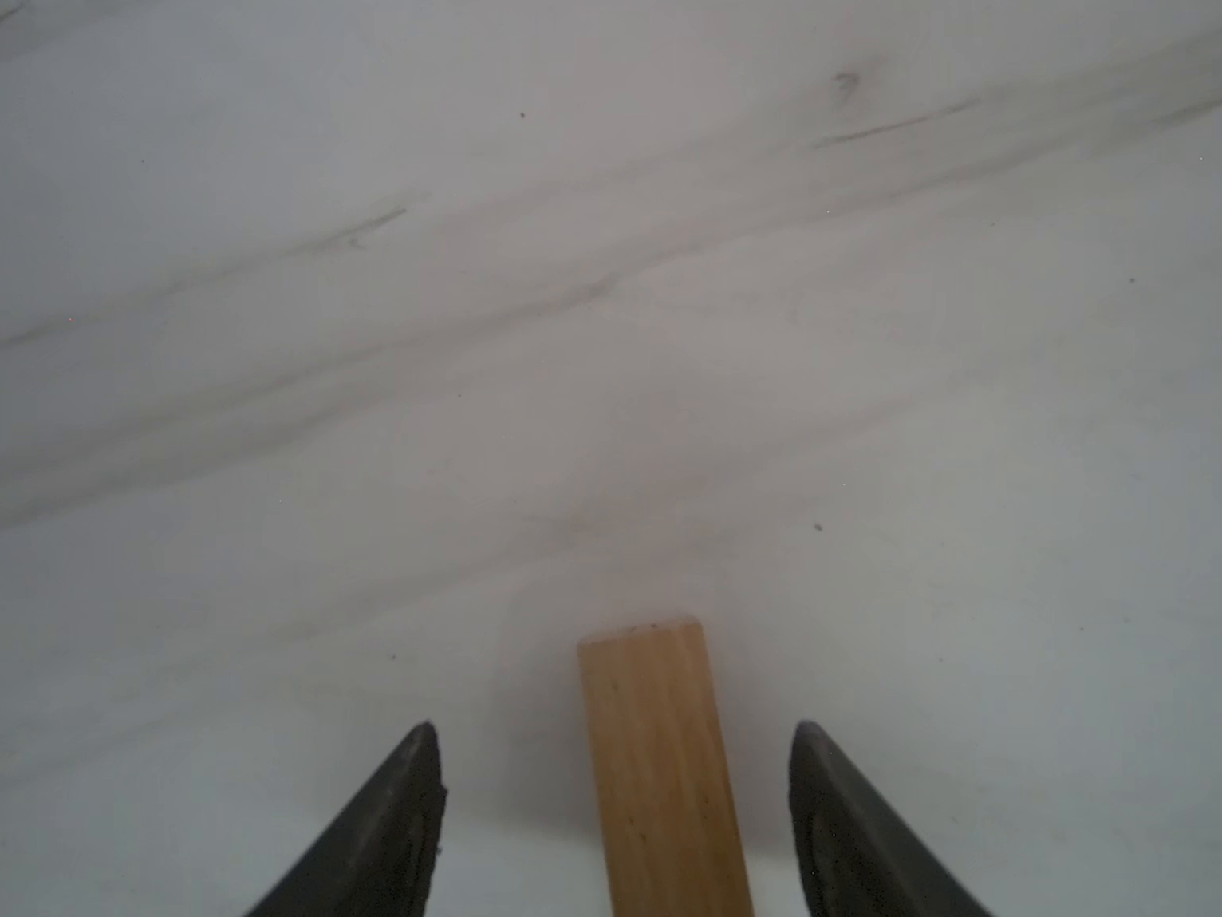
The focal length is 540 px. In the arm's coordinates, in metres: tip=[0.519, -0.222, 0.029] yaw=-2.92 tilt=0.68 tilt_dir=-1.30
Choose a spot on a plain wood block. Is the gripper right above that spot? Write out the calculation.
Plain wood block: pixel (662, 781)
Spot straight below the gripper: (613, 752)
Error right in the picture ~ 0.009 m
Error up in the picture ~ -0.004 m
Picture right, in the arm's axes = (cos(yaw), sin(yaw)) = (cos(-2.92), sin(-2.92)) = (-0.976, -0.220)
Picture up, in the arm's axes = (-sin(yaw), cos(yaw)) = (0.220, -0.976)
Move = error right * picture right + error up * picture up = 0.009 * (-0.976, -0.220) + (-0.004) * (0.220, -0.976) = (-0.010, 0.002) m
Target = tip + move = (0.519, -0.222) + (-0.010, 0.002) = (0.509, -0.220) m
Distance to move = sqrt((-0.010)**2 + 0.002**2) = 0.010 m
Lined up (within 0.02 m)? 0.010 < 0.02, so yes
